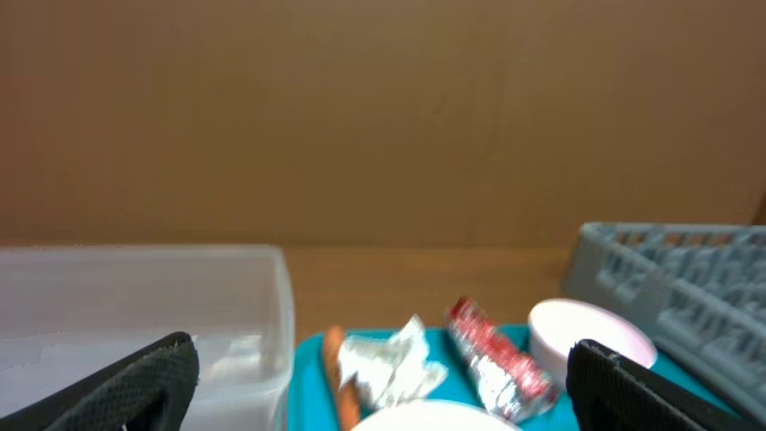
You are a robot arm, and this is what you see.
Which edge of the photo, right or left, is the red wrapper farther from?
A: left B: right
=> A
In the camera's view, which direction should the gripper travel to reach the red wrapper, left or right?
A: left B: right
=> B
